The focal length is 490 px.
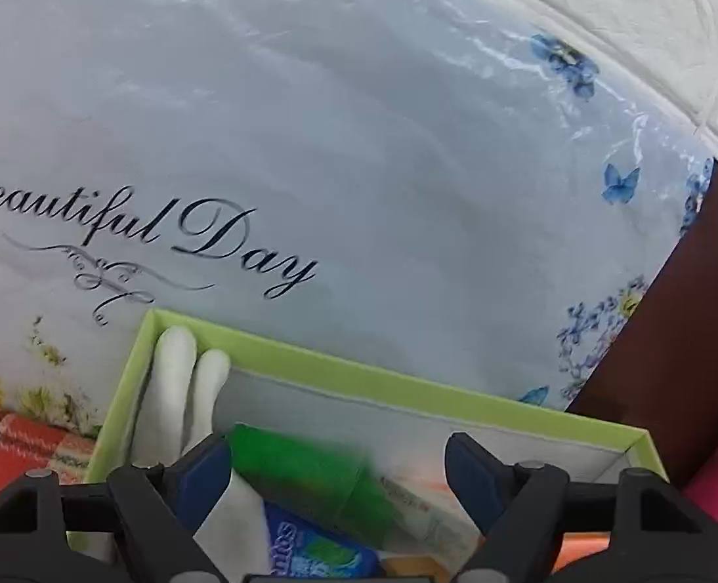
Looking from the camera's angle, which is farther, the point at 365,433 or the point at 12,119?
the point at 365,433

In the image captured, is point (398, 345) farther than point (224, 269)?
Yes

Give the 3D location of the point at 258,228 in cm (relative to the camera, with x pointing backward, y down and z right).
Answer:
(-17.9, -2.4, -3.7)

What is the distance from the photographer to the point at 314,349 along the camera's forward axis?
8.26 inches

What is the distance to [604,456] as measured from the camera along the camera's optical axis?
25.5 centimetres

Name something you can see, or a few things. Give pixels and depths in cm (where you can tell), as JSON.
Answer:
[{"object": "white glove", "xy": [177, 383], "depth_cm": 17.7}, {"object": "green carton", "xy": [306, 470]}]

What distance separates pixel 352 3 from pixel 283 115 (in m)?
0.045

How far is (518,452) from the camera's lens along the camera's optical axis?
0.246m

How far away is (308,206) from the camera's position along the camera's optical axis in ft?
0.578

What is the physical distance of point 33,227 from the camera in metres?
0.169

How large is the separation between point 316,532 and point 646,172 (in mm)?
197

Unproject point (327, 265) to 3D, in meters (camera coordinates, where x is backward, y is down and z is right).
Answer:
(-0.190, -0.010, -0.012)

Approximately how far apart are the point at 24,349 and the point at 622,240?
28.9 cm

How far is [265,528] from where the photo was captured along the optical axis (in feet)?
0.506

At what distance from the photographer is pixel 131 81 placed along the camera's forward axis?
145mm

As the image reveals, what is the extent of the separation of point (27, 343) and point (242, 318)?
0.116 m

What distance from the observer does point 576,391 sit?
23.9 centimetres

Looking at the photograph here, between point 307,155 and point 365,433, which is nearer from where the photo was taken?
point 307,155
